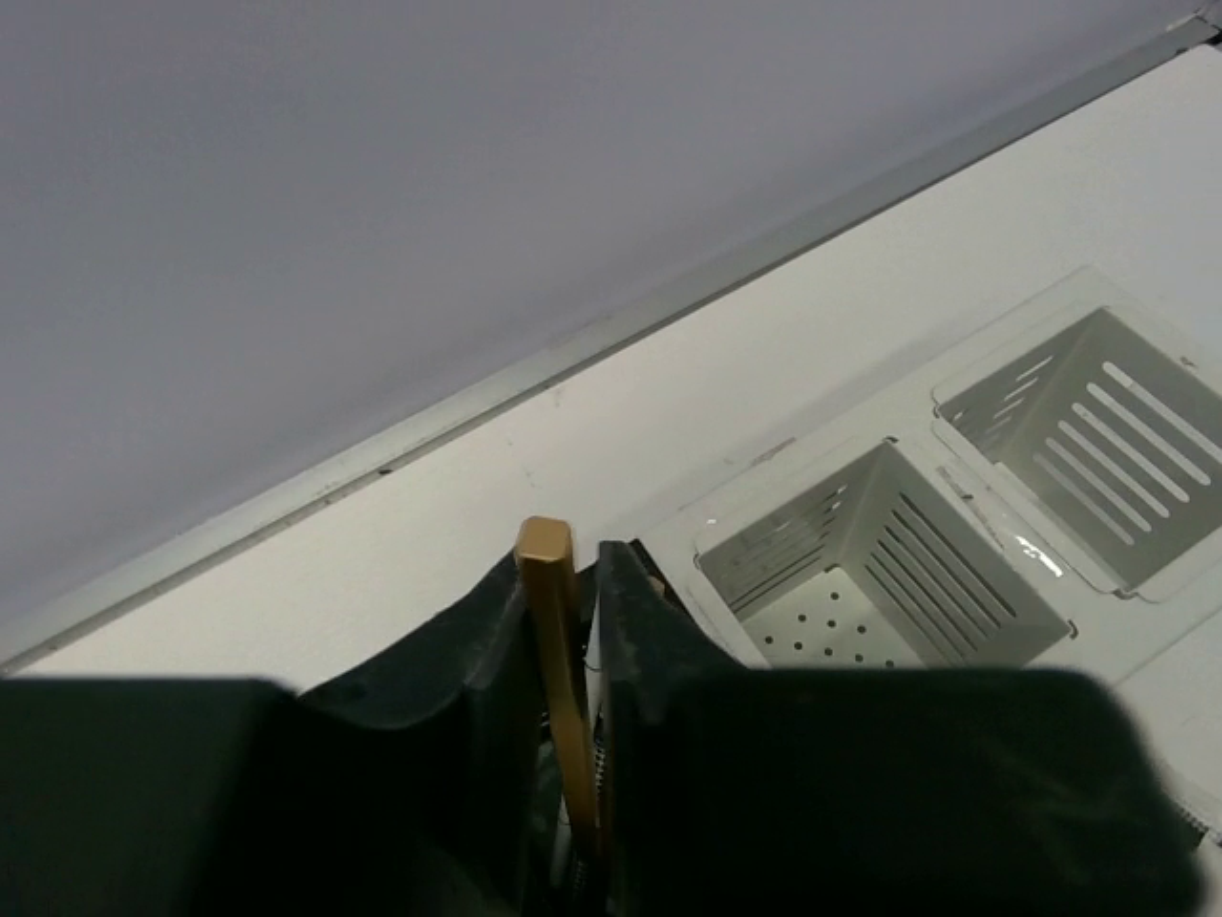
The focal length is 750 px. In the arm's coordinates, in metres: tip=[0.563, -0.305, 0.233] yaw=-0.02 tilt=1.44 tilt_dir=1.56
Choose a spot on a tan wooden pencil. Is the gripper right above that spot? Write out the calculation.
Tan wooden pencil: at (552, 650)
Spot straight below the gripper: (631, 751)
Gap right in the picture ≈ -0.002 m
Gap up in the picture ≈ -0.024 m, ignoring height (the point only appears above the landing spot because of the viewpoint)
Picture right, in the arm's axes = (cos(yaw), sin(yaw)) = (cos(-0.02), sin(-0.02)) = (1.000, -0.020)
Picture up, in the arm's axes = (-sin(yaw), cos(yaw)) = (0.020, 1.000)
Move = gap right × picture right + gap up × picture up = -0.002 × (1.000, -0.020) + (-0.024) × (0.020, 1.000) = (-0.002, -0.024) m
Target = tip + move = (0.563, -0.305) + (-0.002, -0.024) = (0.561, -0.329) m
Distance to move = √((-0.002)² + (-0.024)²) = 0.024 m
Lined up (within 0.02 m)? 0.024 ≥ 0.02, so no
